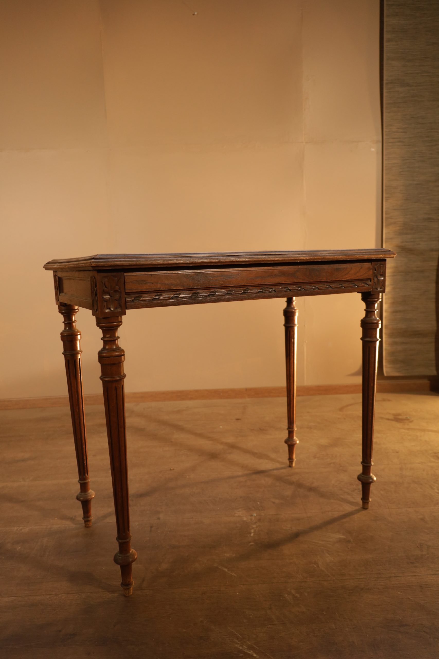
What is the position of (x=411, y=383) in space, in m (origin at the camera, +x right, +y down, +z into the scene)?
(1.32, 0.37, 3.30)

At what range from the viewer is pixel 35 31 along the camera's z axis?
9.62 ft

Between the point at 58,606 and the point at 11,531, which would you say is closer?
the point at 58,606

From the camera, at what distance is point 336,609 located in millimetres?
1218

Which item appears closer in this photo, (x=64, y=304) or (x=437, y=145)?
(x=64, y=304)

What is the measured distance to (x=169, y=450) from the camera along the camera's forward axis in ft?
7.66

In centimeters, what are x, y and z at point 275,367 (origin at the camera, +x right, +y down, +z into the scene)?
(38, 25, 325)

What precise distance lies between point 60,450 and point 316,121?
8.18ft

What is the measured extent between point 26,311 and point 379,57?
109 inches

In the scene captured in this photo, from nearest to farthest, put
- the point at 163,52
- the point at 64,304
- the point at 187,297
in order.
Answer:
the point at 187,297
the point at 64,304
the point at 163,52

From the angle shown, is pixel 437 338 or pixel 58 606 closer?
pixel 58 606

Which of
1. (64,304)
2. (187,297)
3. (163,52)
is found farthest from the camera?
(163,52)

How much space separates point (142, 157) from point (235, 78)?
759 mm

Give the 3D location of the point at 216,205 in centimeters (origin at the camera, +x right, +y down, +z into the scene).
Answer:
(-2, -80, 311)

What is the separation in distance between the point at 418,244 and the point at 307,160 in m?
0.90

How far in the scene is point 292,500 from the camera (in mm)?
1796

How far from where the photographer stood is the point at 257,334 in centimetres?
323

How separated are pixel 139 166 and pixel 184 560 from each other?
2.40 meters

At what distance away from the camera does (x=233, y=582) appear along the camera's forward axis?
134 cm

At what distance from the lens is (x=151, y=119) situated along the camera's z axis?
3037 mm

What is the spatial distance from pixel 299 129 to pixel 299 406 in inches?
69.5

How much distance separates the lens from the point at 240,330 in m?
3.22

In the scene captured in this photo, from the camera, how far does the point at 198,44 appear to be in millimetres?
2986
